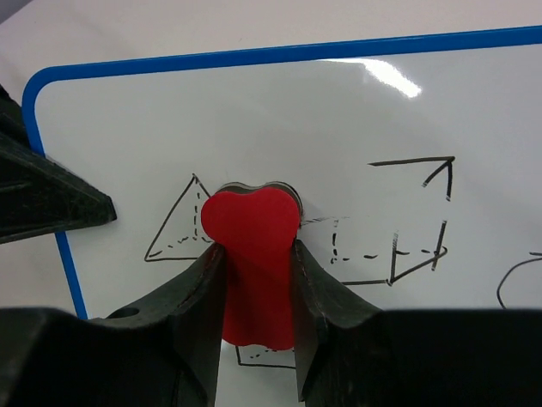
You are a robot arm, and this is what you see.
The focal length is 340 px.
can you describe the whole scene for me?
a black gripper is holding a red object with a rounded, lobed top against a white board with a blue edge. the board has black marker lines on it, including arrow-like and triangular shapes and some dashes. another dark, pointed piece reaches in from the left side.
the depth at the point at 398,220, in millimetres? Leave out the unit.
148
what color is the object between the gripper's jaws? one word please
red
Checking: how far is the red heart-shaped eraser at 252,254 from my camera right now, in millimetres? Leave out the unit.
139
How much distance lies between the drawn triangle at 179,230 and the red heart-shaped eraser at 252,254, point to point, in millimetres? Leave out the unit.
47
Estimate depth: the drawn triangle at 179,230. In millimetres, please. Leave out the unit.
167
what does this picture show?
a black gripper holding a red object over a blue-edged whiteboard with black marker drawings on it.
